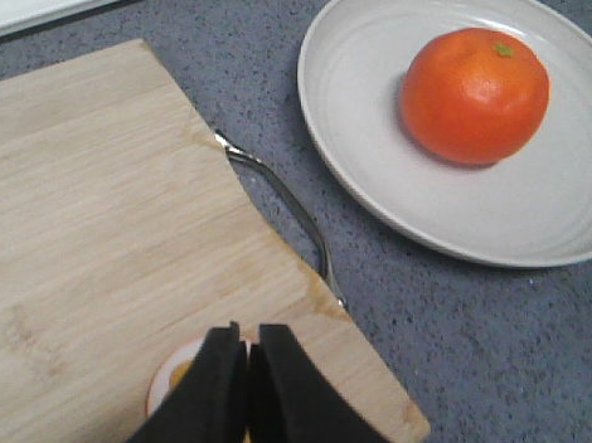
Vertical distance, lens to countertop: 25.5 cm.
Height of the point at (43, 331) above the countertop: 1.6 cm.
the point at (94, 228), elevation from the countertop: 1.6 cm.
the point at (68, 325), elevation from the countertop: 1.6 cm.
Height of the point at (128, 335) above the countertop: 1.6 cm.
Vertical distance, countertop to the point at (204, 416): 16.7 cm.
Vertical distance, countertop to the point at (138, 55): 1.7 cm.
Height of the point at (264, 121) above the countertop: 0.0 cm.
